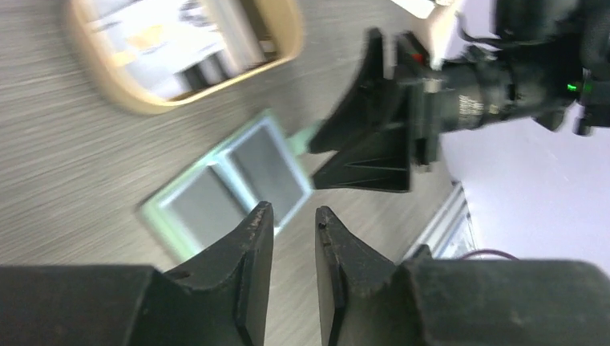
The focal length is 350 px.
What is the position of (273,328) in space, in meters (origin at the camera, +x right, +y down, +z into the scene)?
(-0.030, 0.147, 0.327)

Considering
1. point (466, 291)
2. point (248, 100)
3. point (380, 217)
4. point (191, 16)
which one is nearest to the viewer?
point (466, 291)

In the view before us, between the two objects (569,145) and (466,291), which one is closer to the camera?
(466,291)

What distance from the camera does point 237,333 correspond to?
72 mm

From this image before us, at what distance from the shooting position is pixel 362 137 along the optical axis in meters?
0.257

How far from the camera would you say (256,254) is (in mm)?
99

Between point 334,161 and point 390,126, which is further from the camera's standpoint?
point 334,161

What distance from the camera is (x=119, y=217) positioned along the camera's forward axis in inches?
9.38

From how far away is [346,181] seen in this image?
0.286m

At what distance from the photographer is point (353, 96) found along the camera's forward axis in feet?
0.960

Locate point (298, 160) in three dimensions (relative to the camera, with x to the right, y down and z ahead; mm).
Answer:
(-7, -13, 366)

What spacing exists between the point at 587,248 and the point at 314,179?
0.595 metres

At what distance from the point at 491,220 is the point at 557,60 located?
1.723ft

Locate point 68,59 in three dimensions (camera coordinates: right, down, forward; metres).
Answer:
(-0.157, -0.076, 0.224)

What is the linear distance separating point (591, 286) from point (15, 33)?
0.930 ft

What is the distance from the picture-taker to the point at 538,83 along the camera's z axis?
24.4cm

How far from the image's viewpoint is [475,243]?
0.715 meters

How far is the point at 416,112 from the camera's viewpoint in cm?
23.0

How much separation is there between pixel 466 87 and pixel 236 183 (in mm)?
196

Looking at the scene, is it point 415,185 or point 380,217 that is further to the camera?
point 415,185

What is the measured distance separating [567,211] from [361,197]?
41.4 centimetres

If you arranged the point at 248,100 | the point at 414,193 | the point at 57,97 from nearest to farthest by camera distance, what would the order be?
the point at 57,97
the point at 248,100
the point at 414,193

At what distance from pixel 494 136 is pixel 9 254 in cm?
67.4
